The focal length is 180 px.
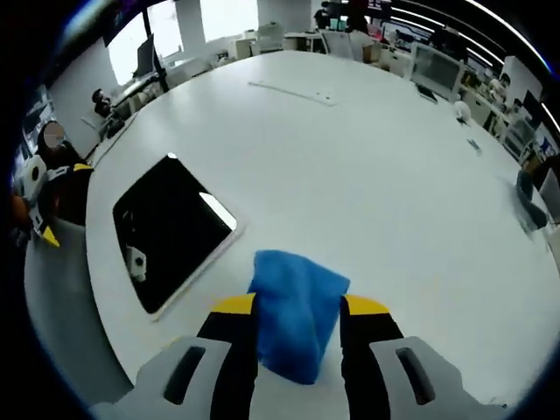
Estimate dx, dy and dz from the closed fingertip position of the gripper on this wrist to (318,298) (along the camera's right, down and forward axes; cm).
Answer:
(1.1, 1.4, 1.1)

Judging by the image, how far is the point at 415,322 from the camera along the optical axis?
0.438ft

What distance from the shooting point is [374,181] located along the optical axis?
22.7 centimetres

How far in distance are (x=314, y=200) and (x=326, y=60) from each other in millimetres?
819

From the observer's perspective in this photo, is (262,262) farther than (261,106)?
No

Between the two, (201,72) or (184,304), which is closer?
(184,304)

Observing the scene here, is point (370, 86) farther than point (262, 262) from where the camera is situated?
Yes

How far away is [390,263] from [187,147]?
0.363 meters

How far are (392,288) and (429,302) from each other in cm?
5.4

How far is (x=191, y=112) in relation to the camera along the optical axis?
0.374 m

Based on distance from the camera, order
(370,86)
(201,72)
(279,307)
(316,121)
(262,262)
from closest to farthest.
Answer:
1. (279,307)
2. (262,262)
3. (316,121)
4. (370,86)
5. (201,72)

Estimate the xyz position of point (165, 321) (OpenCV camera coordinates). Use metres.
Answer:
(-0.135, 0.116, 0.140)

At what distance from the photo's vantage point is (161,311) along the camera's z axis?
5.56 inches

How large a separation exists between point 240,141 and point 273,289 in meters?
0.239

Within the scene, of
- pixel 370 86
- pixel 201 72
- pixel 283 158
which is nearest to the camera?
pixel 283 158

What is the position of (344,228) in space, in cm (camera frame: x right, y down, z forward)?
(5.7, 1.6, 19.4)

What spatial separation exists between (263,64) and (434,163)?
29.87 inches

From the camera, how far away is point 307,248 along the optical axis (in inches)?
7.23

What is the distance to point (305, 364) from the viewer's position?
9.9 cm

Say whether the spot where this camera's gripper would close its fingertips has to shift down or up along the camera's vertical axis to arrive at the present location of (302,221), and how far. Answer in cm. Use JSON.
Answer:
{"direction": "up", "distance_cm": 4.7}

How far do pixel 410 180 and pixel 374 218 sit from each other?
10.0 centimetres

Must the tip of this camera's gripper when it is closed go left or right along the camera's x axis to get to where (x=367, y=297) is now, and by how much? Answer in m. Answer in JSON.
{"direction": "right", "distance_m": 0.063}

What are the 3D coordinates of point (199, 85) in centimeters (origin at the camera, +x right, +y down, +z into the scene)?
(-35.0, -49.6, 52.0)

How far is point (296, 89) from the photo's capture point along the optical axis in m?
0.397

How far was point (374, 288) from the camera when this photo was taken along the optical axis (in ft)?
0.519

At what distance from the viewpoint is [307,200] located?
214mm

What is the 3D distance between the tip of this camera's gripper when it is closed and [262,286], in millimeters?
38
